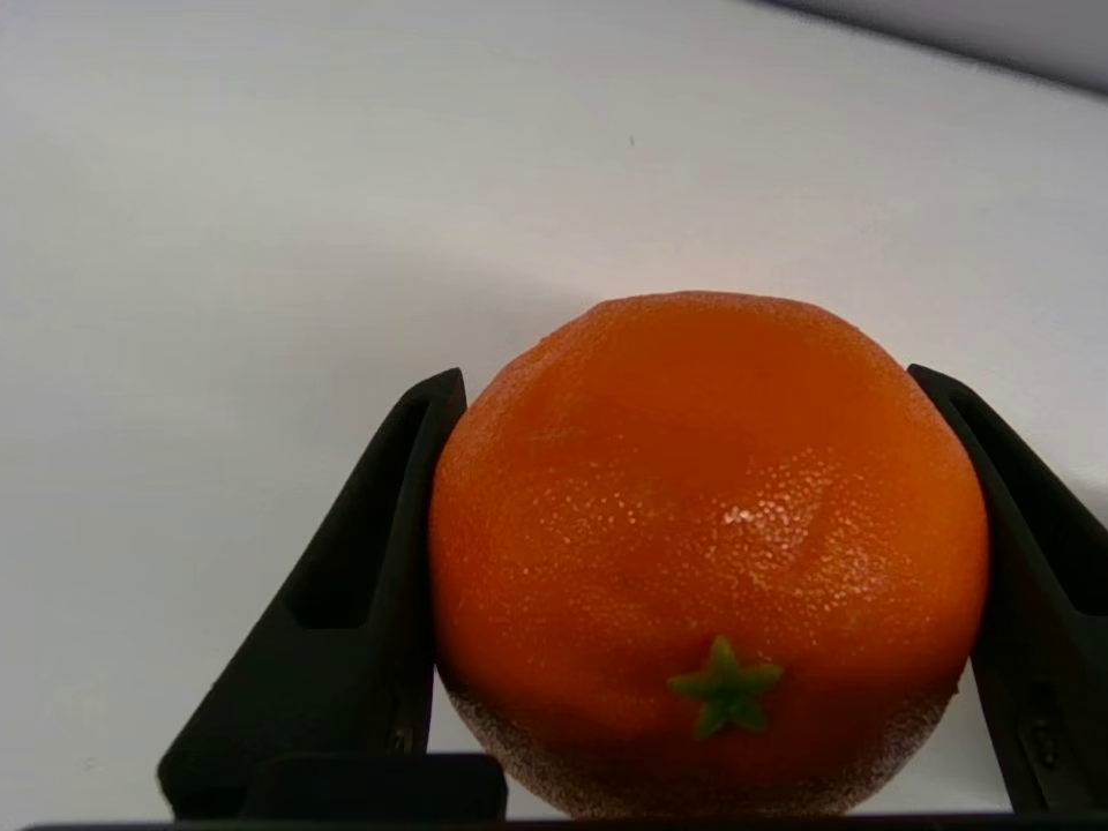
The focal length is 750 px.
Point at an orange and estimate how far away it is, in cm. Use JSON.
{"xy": [710, 552], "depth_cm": 7.0}
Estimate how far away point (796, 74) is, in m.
0.156
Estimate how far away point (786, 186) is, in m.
0.155
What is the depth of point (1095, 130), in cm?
15.2
